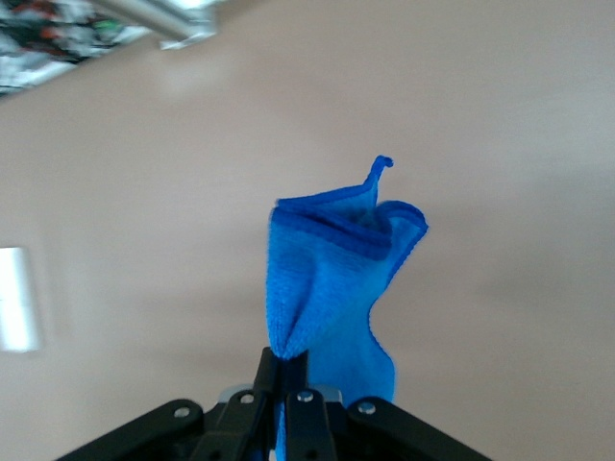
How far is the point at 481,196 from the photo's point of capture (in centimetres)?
39.9

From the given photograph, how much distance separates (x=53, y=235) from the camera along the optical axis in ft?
2.495

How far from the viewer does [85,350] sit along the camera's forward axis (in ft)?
2.501

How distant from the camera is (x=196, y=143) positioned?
22.07 inches

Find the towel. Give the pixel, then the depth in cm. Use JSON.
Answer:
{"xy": [336, 278], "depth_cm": 13.9}

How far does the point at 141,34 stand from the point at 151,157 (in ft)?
0.634

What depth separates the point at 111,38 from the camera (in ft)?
2.008

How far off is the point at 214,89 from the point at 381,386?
1.618ft

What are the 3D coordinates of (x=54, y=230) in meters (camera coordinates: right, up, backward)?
(-0.525, 0.002, -0.757)

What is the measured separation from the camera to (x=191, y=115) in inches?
21.98

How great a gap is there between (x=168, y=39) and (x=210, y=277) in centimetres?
35.0

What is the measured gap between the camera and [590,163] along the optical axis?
353 millimetres

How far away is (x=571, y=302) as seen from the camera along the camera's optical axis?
0.375 m

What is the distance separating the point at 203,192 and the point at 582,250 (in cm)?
48.4

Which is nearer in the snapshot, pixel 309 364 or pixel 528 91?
pixel 309 364

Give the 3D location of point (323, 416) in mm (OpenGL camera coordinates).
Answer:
(4, -52, -105)

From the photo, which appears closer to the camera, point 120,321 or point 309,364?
point 309,364

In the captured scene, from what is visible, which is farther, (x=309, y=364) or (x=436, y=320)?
(x=436, y=320)
